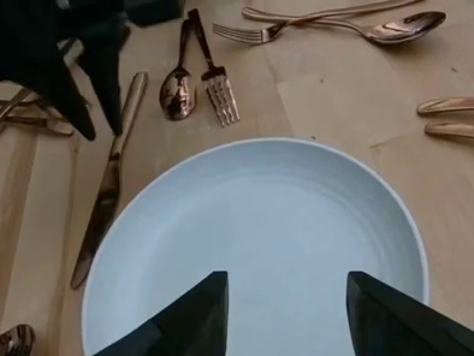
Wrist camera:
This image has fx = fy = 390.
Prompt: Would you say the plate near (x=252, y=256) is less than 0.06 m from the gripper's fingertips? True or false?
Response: false

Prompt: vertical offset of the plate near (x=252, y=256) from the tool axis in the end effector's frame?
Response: down by 0.054 m

